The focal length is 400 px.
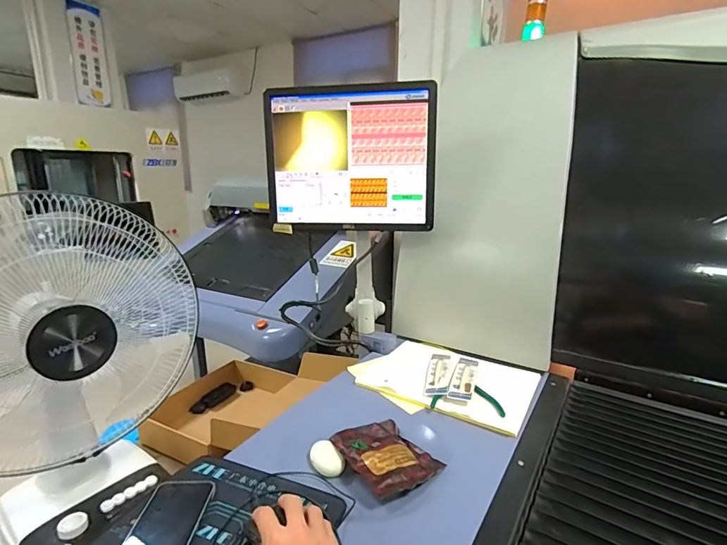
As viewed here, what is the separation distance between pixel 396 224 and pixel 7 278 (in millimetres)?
758

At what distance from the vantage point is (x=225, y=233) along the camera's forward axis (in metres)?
2.478

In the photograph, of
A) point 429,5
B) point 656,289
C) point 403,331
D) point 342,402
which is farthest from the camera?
point 429,5

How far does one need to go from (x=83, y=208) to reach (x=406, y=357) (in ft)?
2.313

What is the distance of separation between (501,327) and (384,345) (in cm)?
27.0

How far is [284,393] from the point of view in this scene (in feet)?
4.083

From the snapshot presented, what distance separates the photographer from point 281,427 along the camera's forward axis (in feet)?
2.263

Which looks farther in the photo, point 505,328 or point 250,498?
point 505,328

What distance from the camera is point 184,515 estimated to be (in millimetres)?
485

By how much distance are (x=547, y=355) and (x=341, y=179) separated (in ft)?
1.937

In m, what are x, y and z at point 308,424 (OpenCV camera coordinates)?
(-0.095, 0.263, 0.699)

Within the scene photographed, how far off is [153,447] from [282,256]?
118.5cm

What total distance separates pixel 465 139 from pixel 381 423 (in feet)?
2.192

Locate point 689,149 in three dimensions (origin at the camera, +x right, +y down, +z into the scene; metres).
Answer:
(1.042, -0.393, 1.290)

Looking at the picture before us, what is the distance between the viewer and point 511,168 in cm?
90.2

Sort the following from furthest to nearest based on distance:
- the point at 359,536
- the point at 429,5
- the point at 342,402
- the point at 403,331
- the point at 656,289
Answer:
the point at 429,5
the point at 656,289
the point at 403,331
the point at 342,402
the point at 359,536

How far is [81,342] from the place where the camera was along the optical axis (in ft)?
2.260

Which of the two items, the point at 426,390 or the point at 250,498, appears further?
the point at 426,390

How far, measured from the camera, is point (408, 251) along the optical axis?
994 mm

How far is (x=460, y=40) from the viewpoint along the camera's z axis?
168.7 centimetres

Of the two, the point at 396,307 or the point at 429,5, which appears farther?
the point at 429,5

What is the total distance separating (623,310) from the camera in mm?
1511

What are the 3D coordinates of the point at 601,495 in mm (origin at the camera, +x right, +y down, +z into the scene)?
(329, 309, 558)
